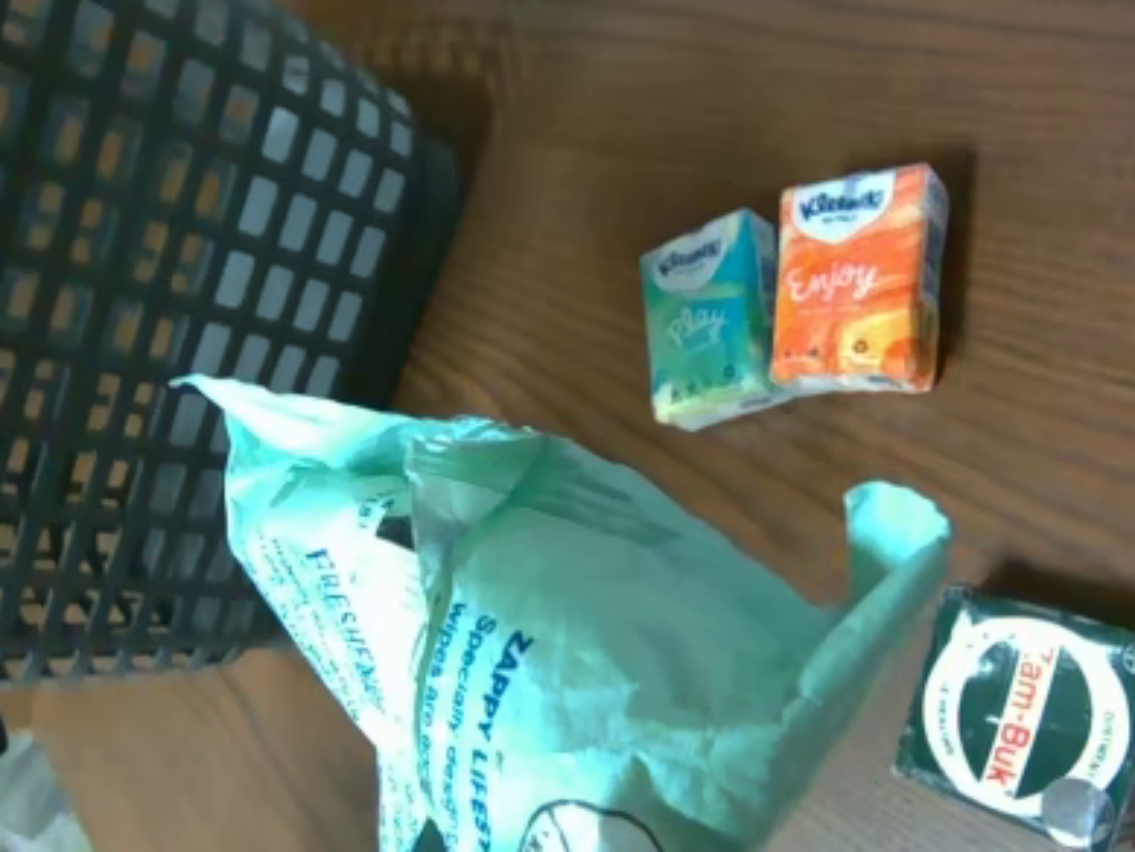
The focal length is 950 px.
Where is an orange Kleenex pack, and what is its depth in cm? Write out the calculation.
Pixel: (859, 223)
Endpoints: (852, 390), (867, 172)
Size in the image = sqrt((867 - 852)**2 + (390 - 172)**2) = 219 px
Real size ~ 7.7 cm
Distance = focal length * real size / size in the image = 950 * 7.7 / 219 = 33.4 cm
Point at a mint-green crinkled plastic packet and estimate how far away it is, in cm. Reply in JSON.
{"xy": [599, 690], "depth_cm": 6.8}
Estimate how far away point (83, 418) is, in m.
0.426
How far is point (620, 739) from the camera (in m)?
0.066
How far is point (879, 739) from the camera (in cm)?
32.0
